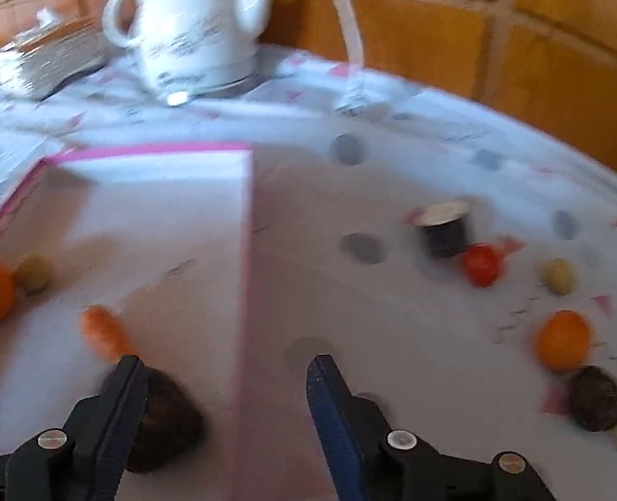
**Question:** Say the depth of the dark stub @ (443, 228). Answer in cm.
**Answer:** 24.9 cm

**Question:** How far away from the viewer does the surface at (78, 190) sit? Answer in cm.
**Answer:** 29.0 cm

**Question:** closer one? the tomato @ (482, 265) / the small yellowish fruit @ (34, 271)
**Answer:** the small yellowish fruit

**Question:** Tell me how far into the scene the dark brown fruit @ (170, 420) sits, measured from the camera. Answer in cm.
**Answer:** 14.1 cm

**Question:** How far back from the lens is the pink-rimmed tray @ (144, 151)? Answer in cm.
**Answer:** 29.6 cm

**Question:** Please compute the straight-line distance between the surface at (549, 245) and the carrot @ (106, 332). Answer in cm.
**Answer:** 34.2 cm

**Question:** What distance separates the tomato @ (482, 265) from the small yellowish fruit @ (34, 271)? Answer in cm.
**Answer:** 28.8 cm

**Question:** What depth does the camera see the surface at (423, 420) at? Answer in cm.
**Answer:** 18.3 cm

